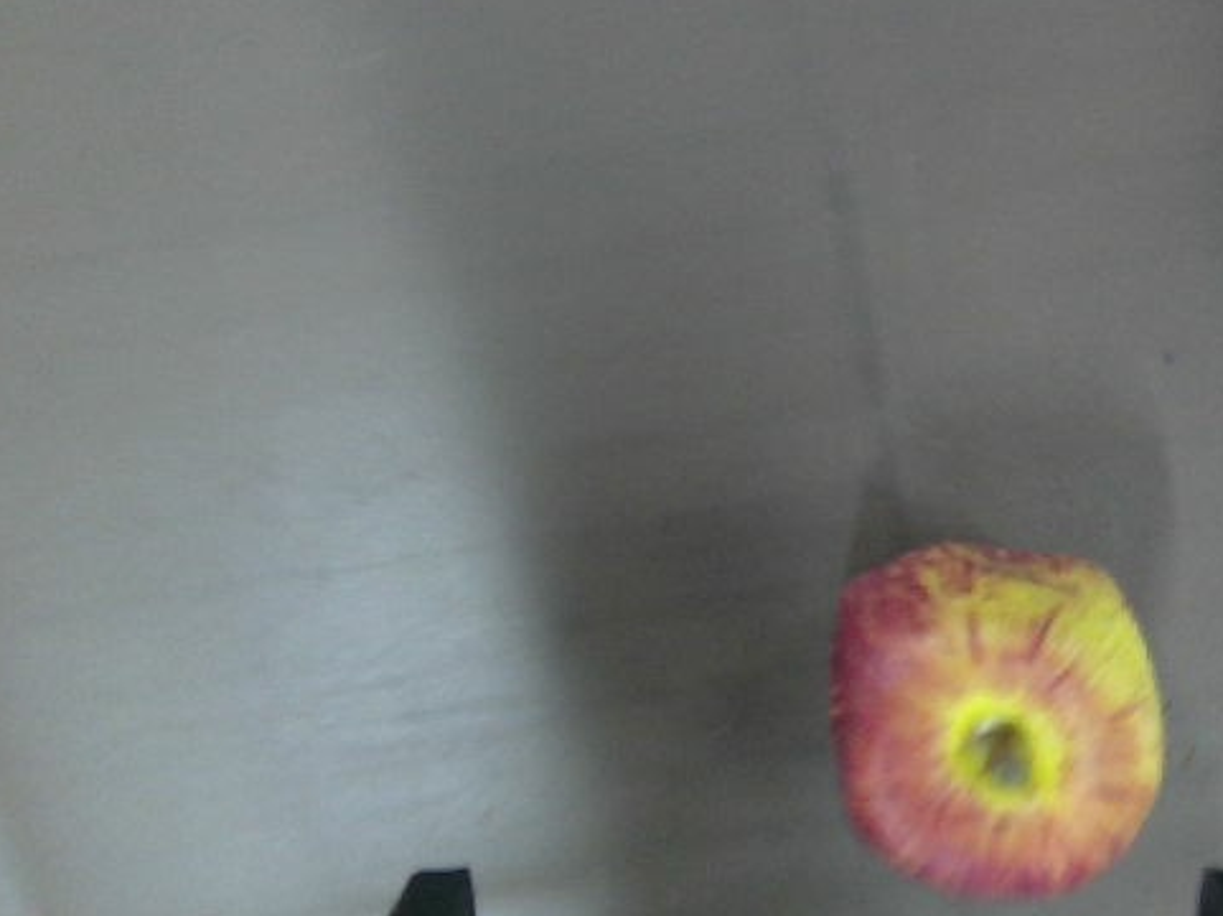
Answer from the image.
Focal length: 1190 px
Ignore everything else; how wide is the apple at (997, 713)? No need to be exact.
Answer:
6 cm
